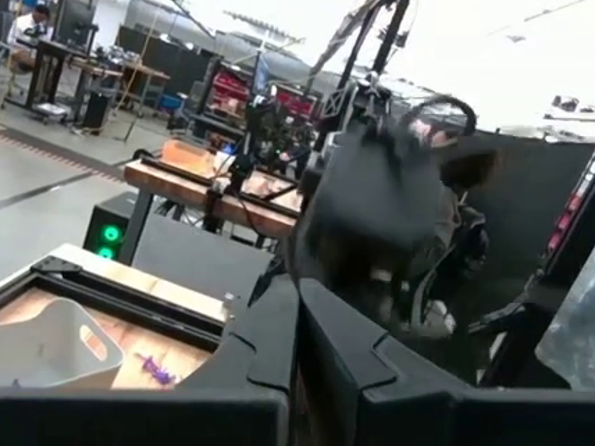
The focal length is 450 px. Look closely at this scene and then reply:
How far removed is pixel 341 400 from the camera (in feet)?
0.23

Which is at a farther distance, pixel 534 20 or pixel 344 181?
pixel 534 20

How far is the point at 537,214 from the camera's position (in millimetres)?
3519

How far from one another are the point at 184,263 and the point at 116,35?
4426 mm

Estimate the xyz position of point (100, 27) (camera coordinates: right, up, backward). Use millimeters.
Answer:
(-2271, 2263, -4989)

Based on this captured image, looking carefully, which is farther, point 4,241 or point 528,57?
point 528,57

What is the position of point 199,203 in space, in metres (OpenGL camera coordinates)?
(-0.380, 0.075, -1.709)

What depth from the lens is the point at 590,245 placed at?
2.165 ft

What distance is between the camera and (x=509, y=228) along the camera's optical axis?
372.8cm

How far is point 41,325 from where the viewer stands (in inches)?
19.94

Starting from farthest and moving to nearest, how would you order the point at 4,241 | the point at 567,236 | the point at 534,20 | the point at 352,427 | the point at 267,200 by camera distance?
the point at 534,20 > the point at 4,241 > the point at 267,200 > the point at 567,236 > the point at 352,427

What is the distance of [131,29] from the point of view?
5008 mm

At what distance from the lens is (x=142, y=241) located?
1649 mm

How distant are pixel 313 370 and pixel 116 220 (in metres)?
2.24

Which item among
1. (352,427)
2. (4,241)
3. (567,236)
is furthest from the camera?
(4,241)

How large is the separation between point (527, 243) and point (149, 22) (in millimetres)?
4438

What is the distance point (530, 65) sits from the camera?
4.51 m

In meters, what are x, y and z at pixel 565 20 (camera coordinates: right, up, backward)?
(2.363, 1.803, -4.170)

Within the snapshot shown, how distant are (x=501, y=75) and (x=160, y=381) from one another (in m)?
4.93

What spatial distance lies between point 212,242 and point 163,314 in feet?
3.05

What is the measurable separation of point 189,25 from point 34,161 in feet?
7.53

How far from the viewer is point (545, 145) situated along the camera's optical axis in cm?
378.3

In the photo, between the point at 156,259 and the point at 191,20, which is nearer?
the point at 156,259
